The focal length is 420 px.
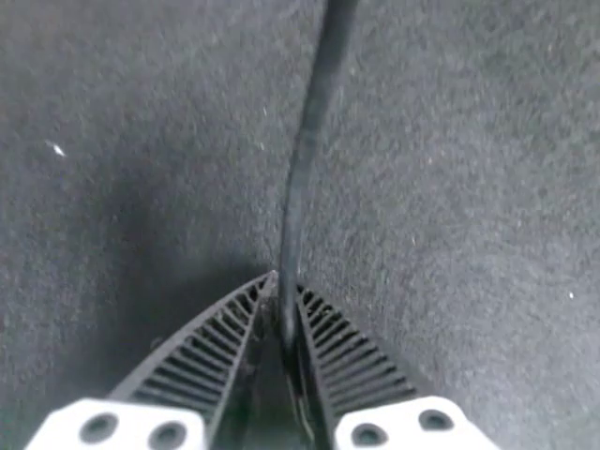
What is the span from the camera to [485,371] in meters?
0.14

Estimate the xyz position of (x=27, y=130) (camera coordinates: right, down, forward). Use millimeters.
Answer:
(-127, -41, 202)

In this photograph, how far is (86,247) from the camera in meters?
0.18

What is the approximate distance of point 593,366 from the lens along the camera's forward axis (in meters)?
0.13

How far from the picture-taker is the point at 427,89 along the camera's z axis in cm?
15.8

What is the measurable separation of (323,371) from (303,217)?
0.08m

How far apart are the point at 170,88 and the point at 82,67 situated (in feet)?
0.17

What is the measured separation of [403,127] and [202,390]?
11.5 centimetres

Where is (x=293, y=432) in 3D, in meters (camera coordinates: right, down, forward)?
(-0.001, 0.069, 0.138)

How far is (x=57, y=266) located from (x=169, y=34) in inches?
4.46

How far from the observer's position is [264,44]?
0.587 feet

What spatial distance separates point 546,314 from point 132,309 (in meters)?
0.15

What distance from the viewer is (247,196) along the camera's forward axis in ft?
0.55

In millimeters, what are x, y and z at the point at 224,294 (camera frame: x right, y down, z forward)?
(-27, 29, 162)

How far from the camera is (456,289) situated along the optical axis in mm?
143

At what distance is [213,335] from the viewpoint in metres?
0.10

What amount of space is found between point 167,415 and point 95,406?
0.044 ft

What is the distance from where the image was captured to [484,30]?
15.8 centimetres
